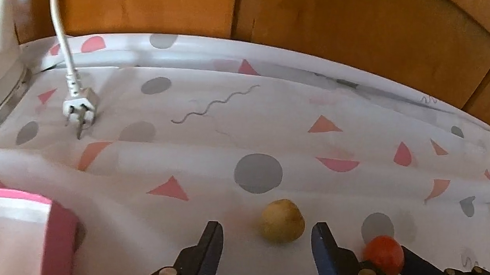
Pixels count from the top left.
**Question:** Is a leftward move in the image the correct choice for getting from the small tan fruit at (x=282, y=218) to the red fruit at (x=384, y=252)?
(A) no (B) yes
**Answer:** (A)

**Question:** Suppose a straight sweep across the picture passes the red fruit at (x=384, y=252) and then the small tan fruit at (x=282, y=218). Does it end on the left or right side?
(A) right (B) left
**Answer:** (B)

